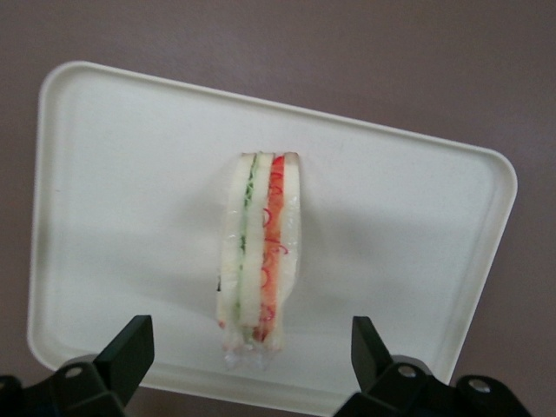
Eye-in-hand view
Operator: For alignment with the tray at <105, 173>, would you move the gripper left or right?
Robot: Left.
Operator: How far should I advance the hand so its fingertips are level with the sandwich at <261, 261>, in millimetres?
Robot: Roughly 65 millimeters.
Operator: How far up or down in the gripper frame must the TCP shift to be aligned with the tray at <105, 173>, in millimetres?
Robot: Up by 65 millimeters.
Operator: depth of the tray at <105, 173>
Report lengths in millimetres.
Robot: Roughly 275 millimeters.
